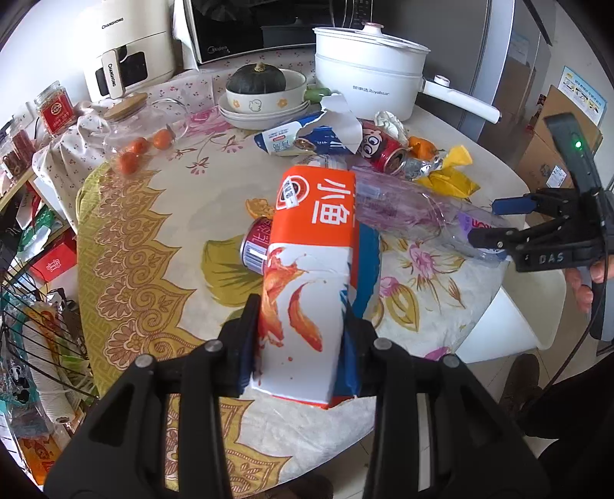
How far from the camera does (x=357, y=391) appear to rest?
6.8cm

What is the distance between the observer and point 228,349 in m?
0.08

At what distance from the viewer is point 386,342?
0.08m

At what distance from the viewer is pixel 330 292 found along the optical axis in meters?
0.10

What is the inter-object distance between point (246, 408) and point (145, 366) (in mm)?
133

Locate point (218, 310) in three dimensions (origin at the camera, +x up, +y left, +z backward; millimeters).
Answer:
(-64, 73, -206)

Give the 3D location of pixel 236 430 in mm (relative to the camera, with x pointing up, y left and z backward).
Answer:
(-156, 49, -143)

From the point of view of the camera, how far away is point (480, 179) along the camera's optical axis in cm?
31.5

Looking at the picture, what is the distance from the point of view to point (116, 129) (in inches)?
10.28

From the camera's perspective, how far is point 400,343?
0.18m

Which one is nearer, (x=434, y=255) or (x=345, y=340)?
(x=345, y=340)

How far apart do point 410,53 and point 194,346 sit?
502 millimetres

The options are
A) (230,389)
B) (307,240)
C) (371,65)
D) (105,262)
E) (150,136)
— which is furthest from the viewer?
(150,136)

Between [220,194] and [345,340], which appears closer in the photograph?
[345,340]

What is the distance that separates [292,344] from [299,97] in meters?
0.39

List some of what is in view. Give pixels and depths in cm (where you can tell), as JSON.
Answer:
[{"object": "bottle", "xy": [418, 215], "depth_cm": 20.5}, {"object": "wire rack", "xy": [31, 326]}, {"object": "glass jar", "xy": [142, 123]}]

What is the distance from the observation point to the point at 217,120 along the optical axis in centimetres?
41.9

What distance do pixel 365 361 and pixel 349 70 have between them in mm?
419
